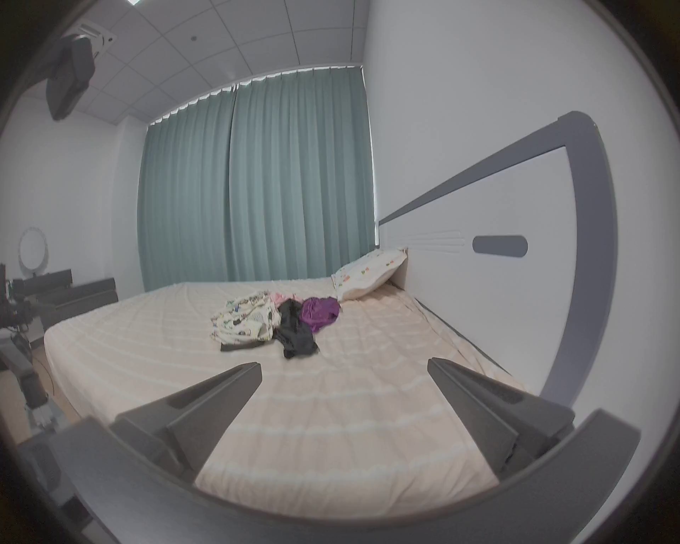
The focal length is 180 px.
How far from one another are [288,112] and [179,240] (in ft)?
6.709

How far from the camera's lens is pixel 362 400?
0.965 feet

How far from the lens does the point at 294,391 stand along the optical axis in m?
0.325

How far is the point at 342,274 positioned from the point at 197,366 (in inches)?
38.47

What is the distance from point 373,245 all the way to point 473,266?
154.6 cm

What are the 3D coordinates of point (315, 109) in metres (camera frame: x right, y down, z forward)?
(-0.264, -1.815, 1.628)

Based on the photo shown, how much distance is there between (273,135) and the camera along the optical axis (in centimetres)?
167.8

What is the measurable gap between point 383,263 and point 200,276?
2185mm

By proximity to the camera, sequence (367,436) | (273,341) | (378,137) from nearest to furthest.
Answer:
(367,436)
(273,341)
(378,137)

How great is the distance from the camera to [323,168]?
5.750 ft

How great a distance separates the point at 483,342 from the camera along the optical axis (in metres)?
0.343

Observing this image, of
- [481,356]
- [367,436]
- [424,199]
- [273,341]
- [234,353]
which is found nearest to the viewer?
[367,436]

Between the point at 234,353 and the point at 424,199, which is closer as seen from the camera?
the point at 234,353

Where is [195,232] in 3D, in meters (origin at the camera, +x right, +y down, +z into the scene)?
(-1.736, -0.476, 1.838)

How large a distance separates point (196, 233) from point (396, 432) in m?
2.528

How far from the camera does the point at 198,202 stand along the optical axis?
1.780 metres

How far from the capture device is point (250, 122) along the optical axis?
1636mm

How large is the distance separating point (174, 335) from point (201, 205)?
1921 millimetres

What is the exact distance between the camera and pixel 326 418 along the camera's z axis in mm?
259

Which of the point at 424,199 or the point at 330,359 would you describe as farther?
the point at 424,199

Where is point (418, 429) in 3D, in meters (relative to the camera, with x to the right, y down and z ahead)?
(0.122, 0.242, 0.217)

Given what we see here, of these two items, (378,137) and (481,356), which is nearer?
(481,356)

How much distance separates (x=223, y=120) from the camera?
1.610m
